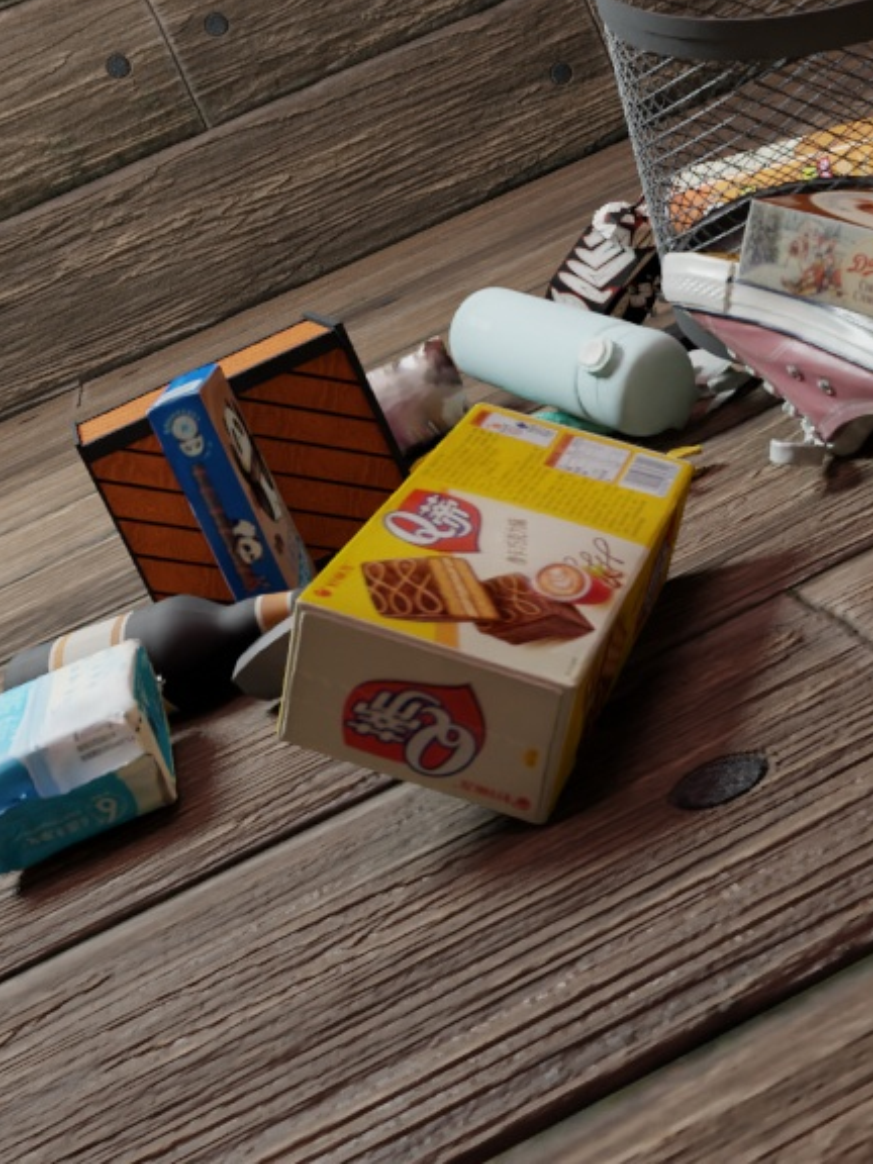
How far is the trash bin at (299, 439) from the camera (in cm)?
117.2
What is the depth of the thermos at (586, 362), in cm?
117.0
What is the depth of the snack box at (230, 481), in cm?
105.3
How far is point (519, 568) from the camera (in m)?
0.733
